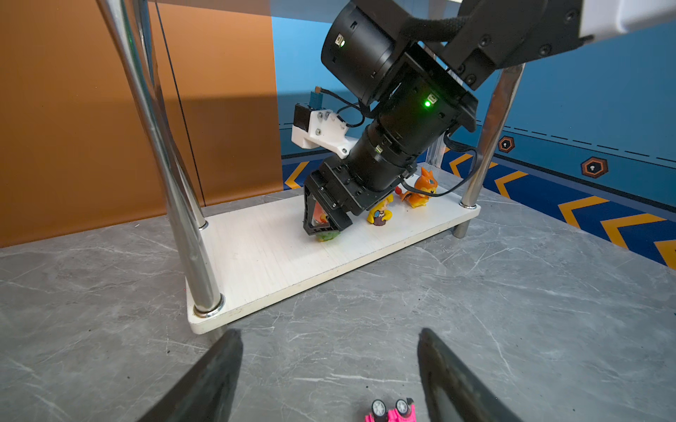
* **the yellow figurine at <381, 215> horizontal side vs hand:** Right.
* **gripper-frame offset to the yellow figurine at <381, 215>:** Right by 8.8 cm; down by 9.8 cm; forward by 27.8 cm.
